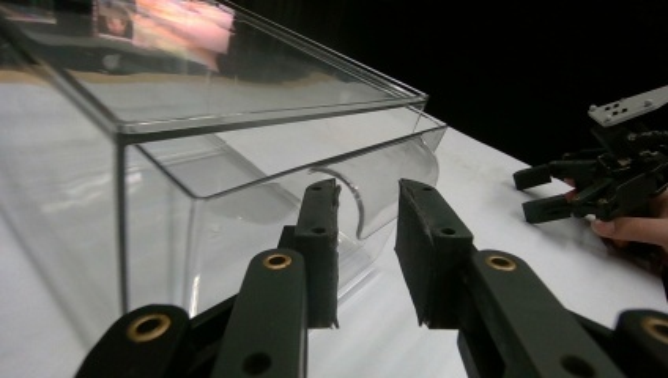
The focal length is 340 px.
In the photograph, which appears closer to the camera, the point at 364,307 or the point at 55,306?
the point at 55,306

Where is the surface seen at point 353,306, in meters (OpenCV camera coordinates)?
(0.011, 0.067, 0.196)

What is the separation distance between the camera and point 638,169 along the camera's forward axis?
0.32 metres

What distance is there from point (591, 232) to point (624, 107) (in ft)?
0.48

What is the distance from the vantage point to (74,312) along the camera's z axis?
0.14 metres

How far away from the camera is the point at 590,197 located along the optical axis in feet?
1.06

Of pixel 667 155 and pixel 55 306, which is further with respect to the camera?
pixel 667 155

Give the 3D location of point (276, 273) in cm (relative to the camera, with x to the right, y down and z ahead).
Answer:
(-1.1, 1.6, 6.6)

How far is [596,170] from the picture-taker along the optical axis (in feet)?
1.19

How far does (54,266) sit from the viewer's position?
6.05 inches

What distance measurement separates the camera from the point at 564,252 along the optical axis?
0.33m

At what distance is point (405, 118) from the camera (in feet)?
0.59

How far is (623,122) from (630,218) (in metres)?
0.09

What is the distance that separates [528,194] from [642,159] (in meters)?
0.12

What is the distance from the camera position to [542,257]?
308 mm

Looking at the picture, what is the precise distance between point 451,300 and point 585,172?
0.39 metres

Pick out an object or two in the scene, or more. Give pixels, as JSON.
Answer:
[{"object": "box wall", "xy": [237, 166]}]

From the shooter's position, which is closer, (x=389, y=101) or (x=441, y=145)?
(x=389, y=101)
